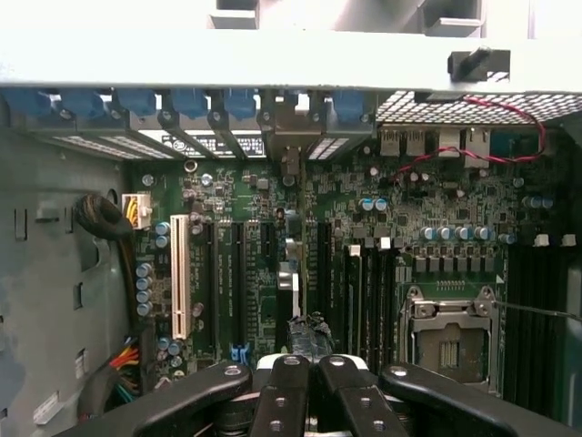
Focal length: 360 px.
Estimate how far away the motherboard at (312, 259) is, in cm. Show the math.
True size ~ 27.4 cm
Opposite edges: (136, 255), (507, 264)
Apparent size = sqrt((507 - 136)**2 + (264 - 255)**2) = 371 px
Depth = focal length * true size / apparent size = 360 * 27.4 / 371 = 26.6 cm
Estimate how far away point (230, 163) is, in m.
0.255
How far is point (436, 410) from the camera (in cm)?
9.0
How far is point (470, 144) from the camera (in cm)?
23.1
